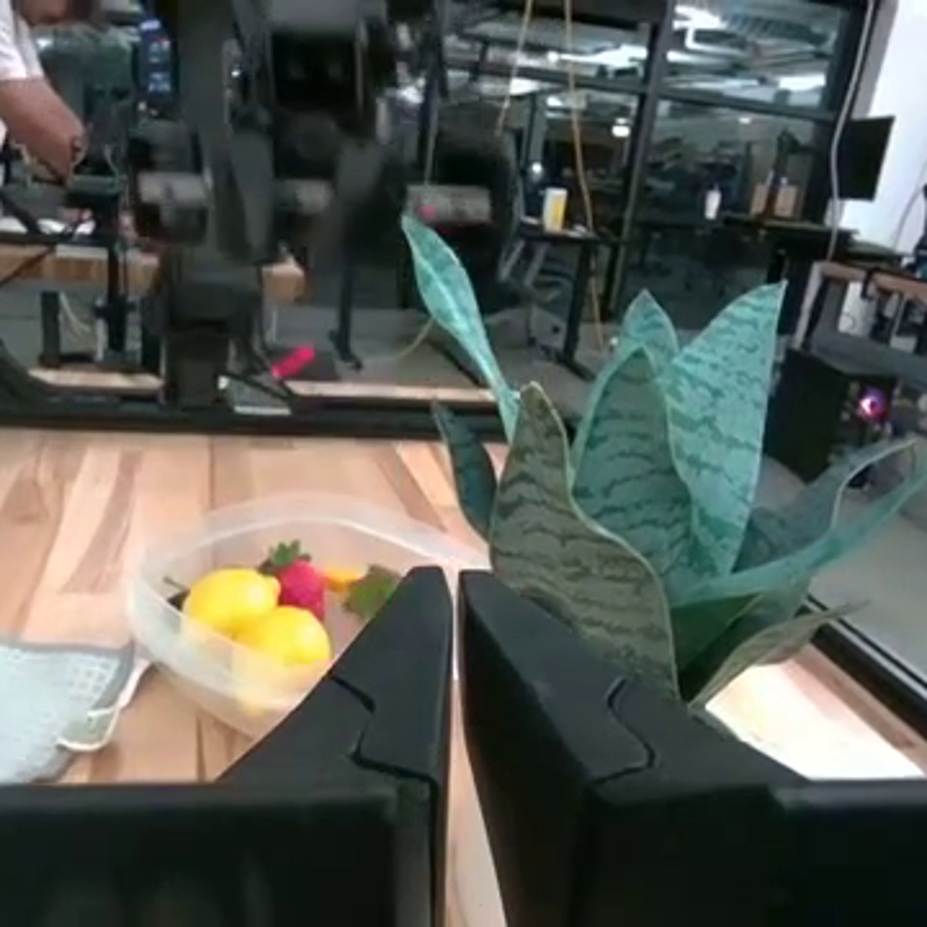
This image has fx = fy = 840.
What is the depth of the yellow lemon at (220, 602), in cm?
40.2
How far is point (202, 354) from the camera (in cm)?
73.5
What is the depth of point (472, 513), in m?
0.253
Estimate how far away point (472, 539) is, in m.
0.599
